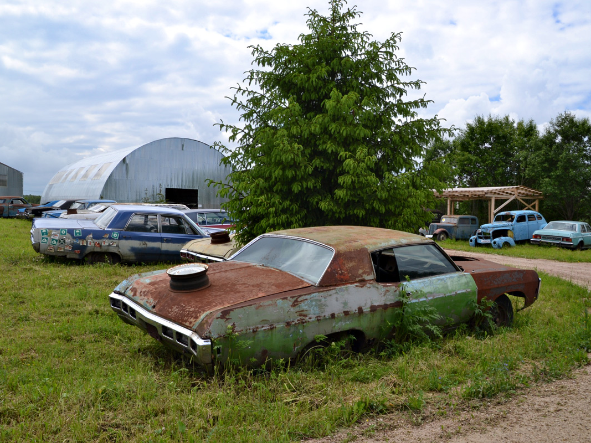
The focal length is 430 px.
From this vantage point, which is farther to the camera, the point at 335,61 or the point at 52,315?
the point at 335,61

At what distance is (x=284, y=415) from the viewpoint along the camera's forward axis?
3054mm

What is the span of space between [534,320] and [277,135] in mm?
4692

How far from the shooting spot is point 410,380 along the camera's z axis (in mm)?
3716

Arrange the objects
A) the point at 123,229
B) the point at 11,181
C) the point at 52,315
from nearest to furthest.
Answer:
the point at 52,315 < the point at 123,229 < the point at 11,181

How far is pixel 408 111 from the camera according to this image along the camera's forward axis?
25.3 ft

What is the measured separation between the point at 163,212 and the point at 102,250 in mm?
1598

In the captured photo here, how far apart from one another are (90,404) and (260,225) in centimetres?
475

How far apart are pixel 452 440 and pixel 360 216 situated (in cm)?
477

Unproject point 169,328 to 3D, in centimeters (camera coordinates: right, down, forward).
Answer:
(-100, 85, 347)

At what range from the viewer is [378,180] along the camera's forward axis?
7.34 m

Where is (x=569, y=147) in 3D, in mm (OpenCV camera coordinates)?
(14287, -3853, 22257)

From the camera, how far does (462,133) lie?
3105 centimetres

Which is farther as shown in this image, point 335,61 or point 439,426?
point 335,61

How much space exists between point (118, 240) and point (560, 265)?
12.6 m

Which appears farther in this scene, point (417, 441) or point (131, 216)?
point (131, 216)

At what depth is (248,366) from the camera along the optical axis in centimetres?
352

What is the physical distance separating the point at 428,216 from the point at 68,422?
6.65 m

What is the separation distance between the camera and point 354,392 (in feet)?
11.4

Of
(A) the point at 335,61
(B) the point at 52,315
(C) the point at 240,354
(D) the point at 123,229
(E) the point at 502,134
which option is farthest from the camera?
(E) the point at 502,134

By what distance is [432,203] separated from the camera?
25.6ft

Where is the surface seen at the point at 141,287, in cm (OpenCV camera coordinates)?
(-148, 64, 422)

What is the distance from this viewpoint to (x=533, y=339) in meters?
4.93
